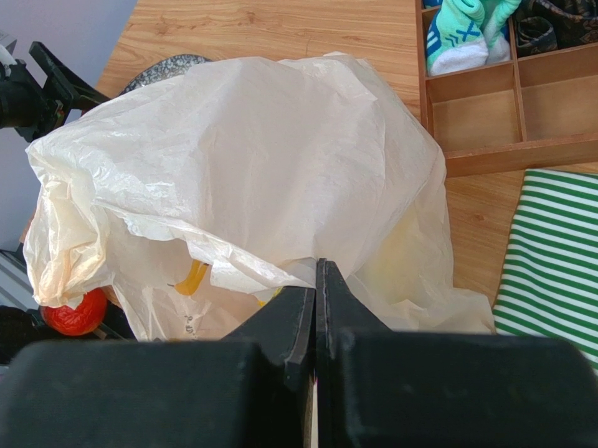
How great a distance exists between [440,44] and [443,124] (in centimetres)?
8.0

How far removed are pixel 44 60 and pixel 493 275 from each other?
0.587m

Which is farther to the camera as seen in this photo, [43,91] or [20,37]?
[20,37]

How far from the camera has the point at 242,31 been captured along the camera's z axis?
602 mm

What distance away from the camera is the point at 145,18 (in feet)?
2.367

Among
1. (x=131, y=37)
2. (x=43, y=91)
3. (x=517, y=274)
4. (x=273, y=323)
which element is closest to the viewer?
(x=273, y=323)

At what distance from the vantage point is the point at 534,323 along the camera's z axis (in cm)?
33.4

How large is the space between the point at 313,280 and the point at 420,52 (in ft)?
1.196

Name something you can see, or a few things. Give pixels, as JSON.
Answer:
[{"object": "plastic bag", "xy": [240, 139]}]

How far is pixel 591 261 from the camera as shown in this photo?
329 mm

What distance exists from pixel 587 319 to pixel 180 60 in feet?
1.997

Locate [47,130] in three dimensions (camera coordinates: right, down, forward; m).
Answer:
(-0.321, -0.119, 0.521)

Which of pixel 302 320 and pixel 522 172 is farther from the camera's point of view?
pixel 522 172

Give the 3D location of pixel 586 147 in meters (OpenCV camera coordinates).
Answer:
(0.246, -0.066, 0.329)

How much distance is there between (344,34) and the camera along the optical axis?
516 mm

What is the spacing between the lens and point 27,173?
72.7cm

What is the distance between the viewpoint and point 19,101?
498 mm

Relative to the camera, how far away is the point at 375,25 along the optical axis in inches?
19.59
